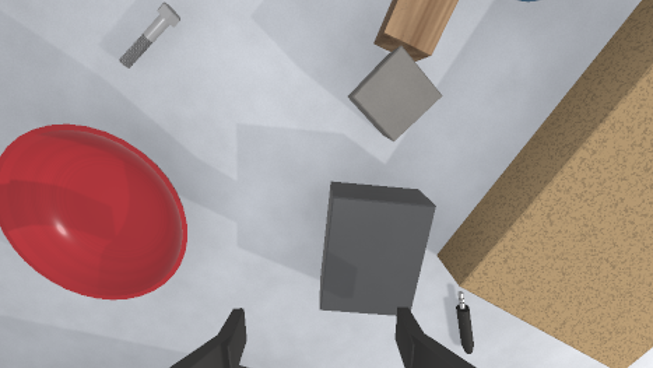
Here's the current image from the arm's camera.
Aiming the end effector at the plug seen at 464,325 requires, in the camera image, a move down.
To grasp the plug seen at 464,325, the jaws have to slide right.
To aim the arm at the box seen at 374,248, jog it 0.030 m to the right and 0.039 m up.
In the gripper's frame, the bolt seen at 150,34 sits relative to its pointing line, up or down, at 0.151 m up.
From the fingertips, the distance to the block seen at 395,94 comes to 0.126 m.
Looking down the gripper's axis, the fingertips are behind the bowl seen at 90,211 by 0.042 m.
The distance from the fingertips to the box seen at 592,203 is 0.156 m.
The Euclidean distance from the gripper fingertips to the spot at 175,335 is 0.134 m.
